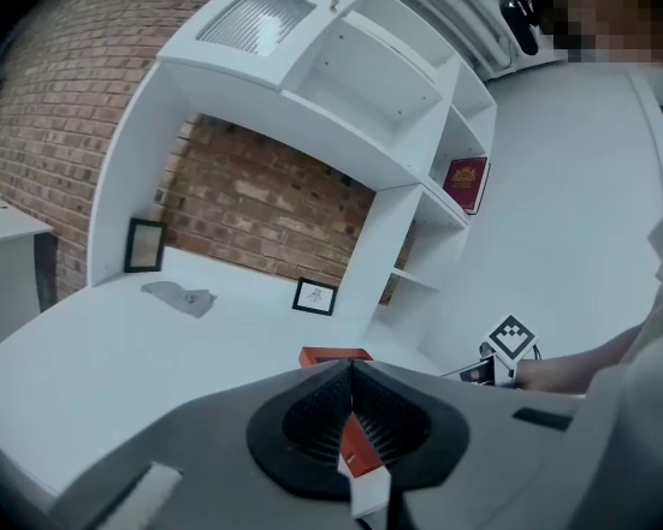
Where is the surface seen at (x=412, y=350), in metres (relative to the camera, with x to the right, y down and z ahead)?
(0.297, 0.319, 0.595)

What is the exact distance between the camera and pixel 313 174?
0.64 meters

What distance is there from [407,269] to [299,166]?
0.61 m

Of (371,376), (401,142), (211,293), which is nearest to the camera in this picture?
(371,376)

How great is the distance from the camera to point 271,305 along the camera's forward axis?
576 mm

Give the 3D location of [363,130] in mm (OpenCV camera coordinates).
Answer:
(111, -505, 587)

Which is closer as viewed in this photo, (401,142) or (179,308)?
(179,308)

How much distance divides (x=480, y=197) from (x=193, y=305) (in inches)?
37.00

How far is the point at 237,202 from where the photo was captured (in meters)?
0.59

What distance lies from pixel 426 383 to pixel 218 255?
70.7 cm

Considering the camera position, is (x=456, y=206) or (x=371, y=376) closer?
(x=371, y=376)

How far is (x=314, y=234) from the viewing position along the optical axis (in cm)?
70.3

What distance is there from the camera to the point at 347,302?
2.009 feet

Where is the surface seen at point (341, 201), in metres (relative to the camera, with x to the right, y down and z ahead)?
(0.036, -0.254, 0.701)

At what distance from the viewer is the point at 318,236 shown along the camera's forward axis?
70.8 cm

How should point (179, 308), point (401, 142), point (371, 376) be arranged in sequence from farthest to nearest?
1. point (401, 142)
2. point (179, 308)
3. point (371, 376)

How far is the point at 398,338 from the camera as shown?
66.1 centimetres

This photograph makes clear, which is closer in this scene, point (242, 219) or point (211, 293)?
point (211, 293)

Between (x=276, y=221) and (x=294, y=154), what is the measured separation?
254mm

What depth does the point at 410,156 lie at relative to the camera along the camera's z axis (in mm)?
490

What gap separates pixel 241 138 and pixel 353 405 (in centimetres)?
75.9

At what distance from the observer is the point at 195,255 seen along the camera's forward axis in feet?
1.69

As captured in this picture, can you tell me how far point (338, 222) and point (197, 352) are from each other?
61.6 centimetres
